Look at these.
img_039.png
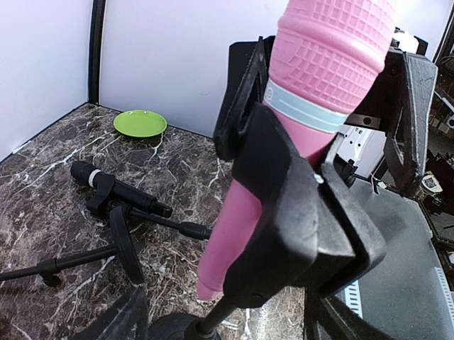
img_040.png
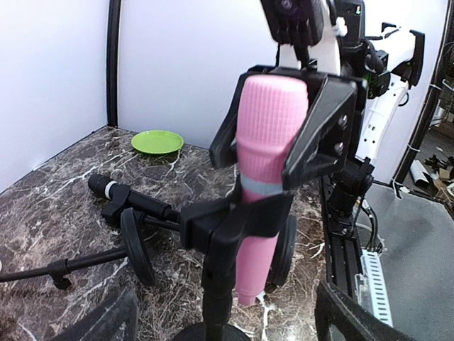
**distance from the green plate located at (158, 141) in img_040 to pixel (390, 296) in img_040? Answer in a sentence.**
The direct distance between the green plate located at (158, 141) in img_040 and pixel (390, 296) in img_040 works out to 27.5 in.

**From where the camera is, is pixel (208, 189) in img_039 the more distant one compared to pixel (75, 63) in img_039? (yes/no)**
No

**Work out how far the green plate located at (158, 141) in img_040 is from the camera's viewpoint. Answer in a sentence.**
From the lens, the green plate located at (158, 141) in img_040 is about 27.7 in away.

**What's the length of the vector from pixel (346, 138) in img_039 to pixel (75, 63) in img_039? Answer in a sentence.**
The segment joining pixel (346, 138) in img_039 and pixel (75, 63) in img_039 has a length of 30.5 in.

